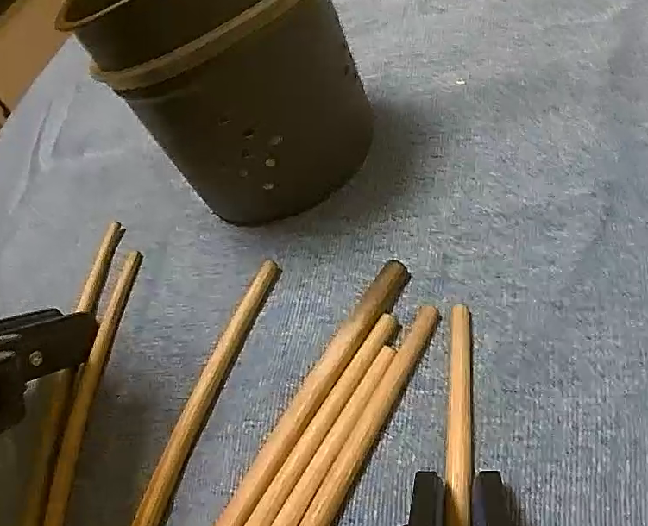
[INFO] pixel of the holder: [235, 71]
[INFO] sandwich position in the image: no sandwich in this image
[INFO] pixel [479, 137] camera range: 18.0 centimeters
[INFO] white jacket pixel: not in this picture
[INFO] pixel [603, 148] distance from lens: 15.8 centimeters
